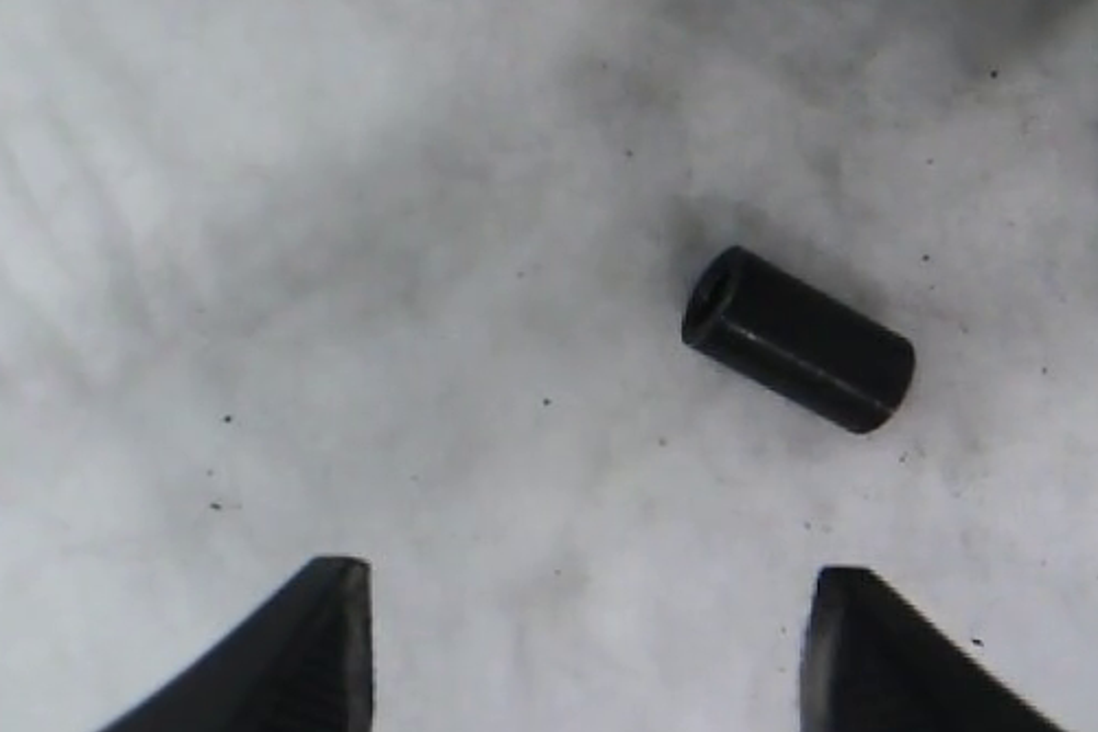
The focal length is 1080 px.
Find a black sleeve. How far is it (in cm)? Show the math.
Position in the image: (794, 338)
Edges: (695, 285), (902, 400)
Apparent span = sqrt((902 - 695)^2 + (400 - 285)^2) = 237 px
Physical span ≈ 3.6 cm
Distance from the camera = focal length * physical span / apparent span = 1080 * 3.6 / 237 = 16.4 cm
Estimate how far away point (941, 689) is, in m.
0.090
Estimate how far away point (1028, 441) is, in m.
0.187
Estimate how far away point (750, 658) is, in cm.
19.0
